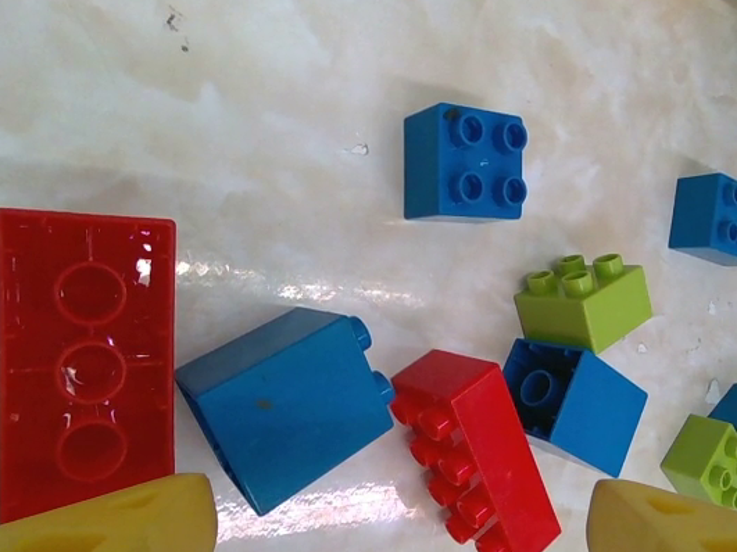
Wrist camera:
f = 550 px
If the end effector wanted to touch the long red brick located at <85, 364>, how should it shift along each of its own axes?
=> left 64mm / up 14mm / forward 23mm
